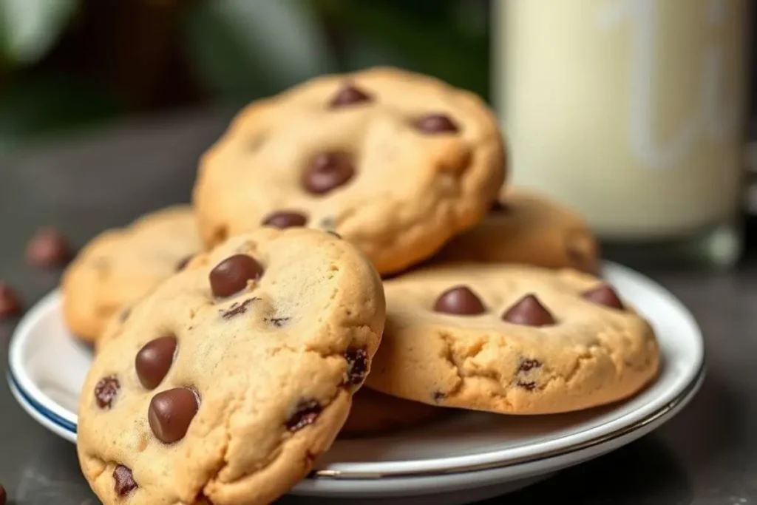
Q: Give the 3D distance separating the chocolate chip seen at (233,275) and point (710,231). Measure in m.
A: roughly 0.177 m
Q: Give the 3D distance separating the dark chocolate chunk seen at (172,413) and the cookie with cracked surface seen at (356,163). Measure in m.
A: roughly 0.097 m
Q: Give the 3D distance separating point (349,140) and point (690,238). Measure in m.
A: roughly 0.120 m
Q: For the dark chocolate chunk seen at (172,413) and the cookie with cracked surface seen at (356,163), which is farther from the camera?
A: the cookie with cracked surface
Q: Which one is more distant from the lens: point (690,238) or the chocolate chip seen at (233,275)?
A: point (690,238)
